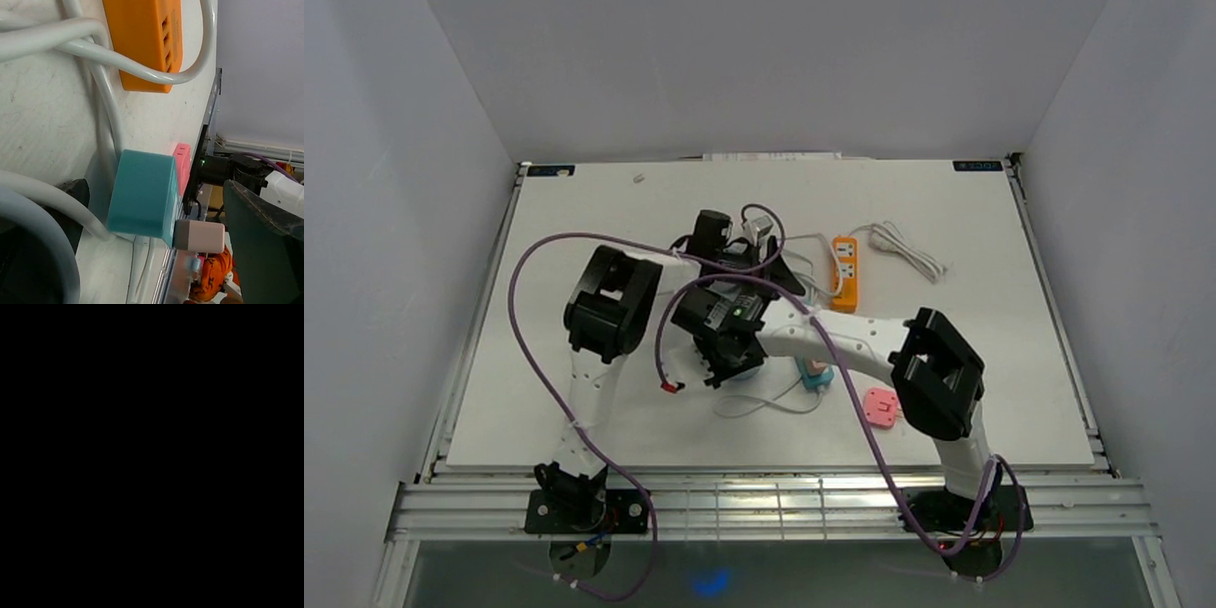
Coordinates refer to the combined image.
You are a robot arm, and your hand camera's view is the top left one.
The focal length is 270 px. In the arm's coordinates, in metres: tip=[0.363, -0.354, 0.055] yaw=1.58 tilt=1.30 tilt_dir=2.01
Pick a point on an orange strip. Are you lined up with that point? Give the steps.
Orange strip: pixel (144, 37)
Spot straight below the gripper: (154, 186)
Offset right in the picture ≈ 0.041 m (measured parallel to the ground, though from here the point appears left of the landing spot)
Offset up in the picture ≈ 0.072 m
Picture right, in the arm's axes = (cos(yaw), sin(yaw)) = (cos(1.58), sin(1.58)) = (-0.009, 1.000)
Picture up, in the arm's axes = (-sin(yaw), cos(yaw)) = (-1.000, -0.009)
Move = offset right × picture right + offset up × picture up = 0.041 × (-0.009, 1.000) + 0.072 × (-1.000, -0.009) = (-0.072, 0.040) m
Target = tip + move = (0.363, -0.354) + (-0.072, 0.040) = (0.291, -0.314) m
Distance to move = √((-0.072)² + 0.040²) = 0.082 m
Lined up (within 0.02 m)? 0.082 ≥ 0.02, so no
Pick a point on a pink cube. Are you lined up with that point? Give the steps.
Pink cube: pixel (198, 236)
Spot straight below the gripper: (154, 186)
Offset right in the picture ≈ 0.060 m
Offset up in the picture ≈ -0.088 m
Picture right, in the arm's axes = (cos(yaw), sin(yaw)) = (cos(1.58), sin(1.58)) = (-0.009, 1.000)
Picture up, in the arm's axes = (-sin(yaw), cos(yaw)) = (-1.000, -0.009)
Move = offset right × picture right + offset up × picture up = 0.060 × (-0.009, 1.000) + (-0.088) × (-1.000, -0.009) = (0.087, 0.061) m
Target = tip + move = (0.363, -0.354) + (0.087, 0.061) = (0.450, -0.293) m
Distance to move = √(0.087² + 0.061²) = 0.106 m
Lined up (within 0.02 m)? 0.106 ≥ 0.02, so no
